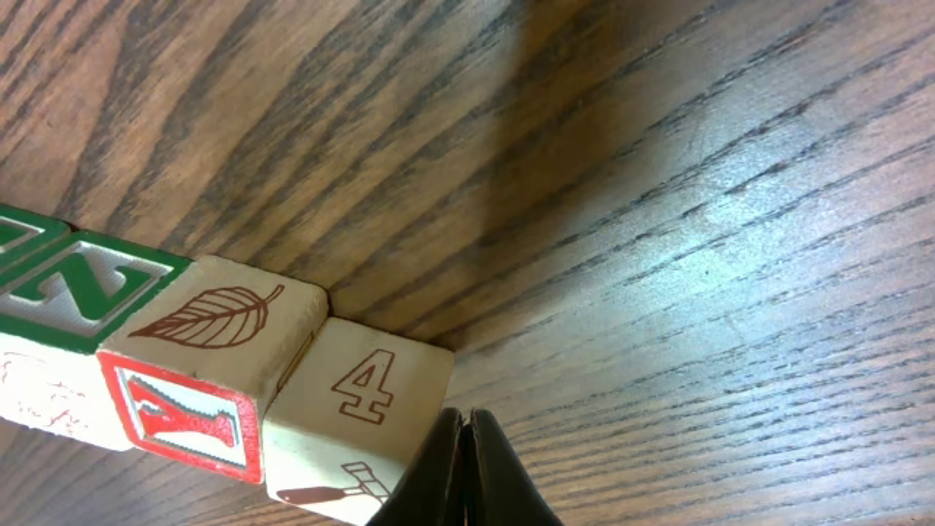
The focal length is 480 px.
Prompt: If you measured straight from the teal-lettered block @ (73, 291) to the pale block @ (199, 357) with a ruler, what would you get? Roughly is fine. Use a full sentence.
Response: The direct distance between the teal-lettered block @ (73, 291) and the pale block @ (199, 357) works out to 3 cm.

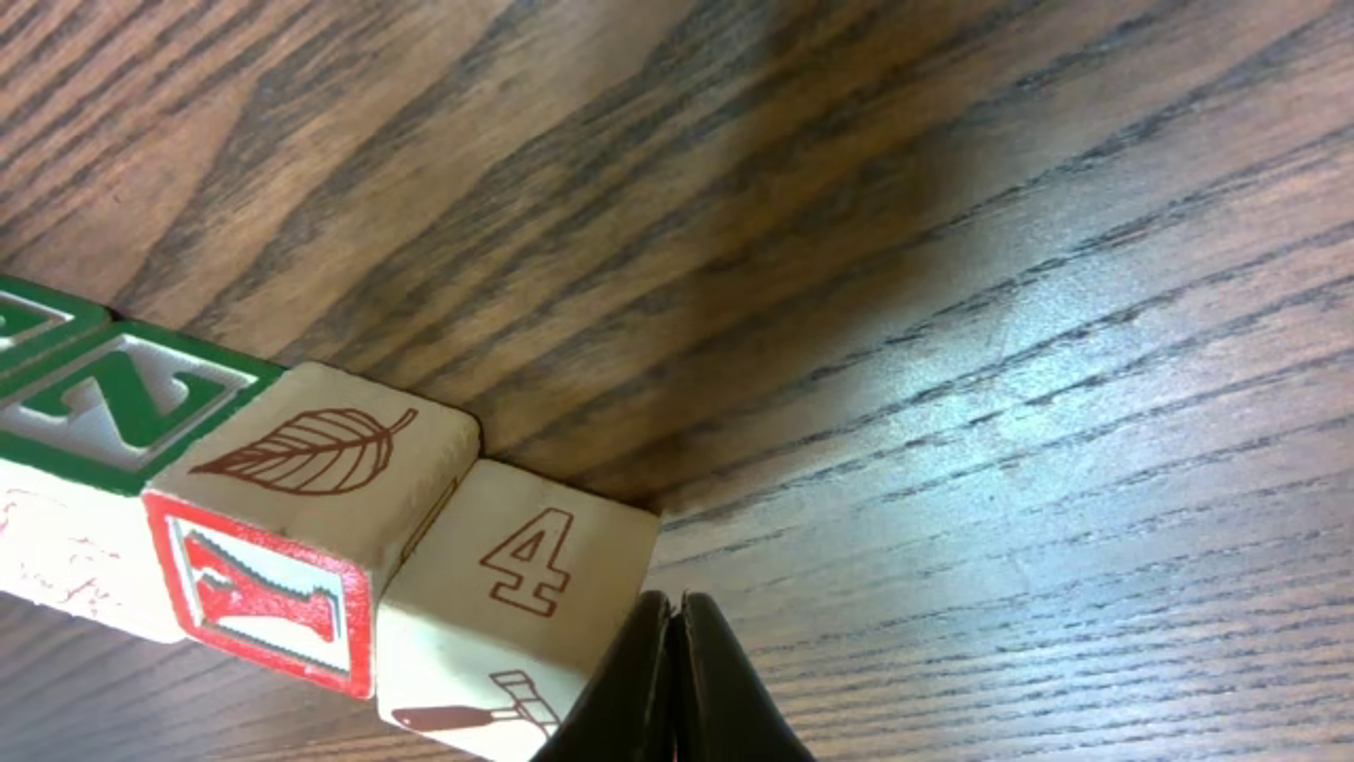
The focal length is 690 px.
Prompt: If you measured straight from the teal-lettered block @ (111, 403) to the pale block @ (293, 506) with a ruler, what would you get? Roughly is fine. Use a full sentence.
Response: The direct distance between the teal-lettered block @ (111, 403) and the pale block @ (293, 506) works out to 4 cm.

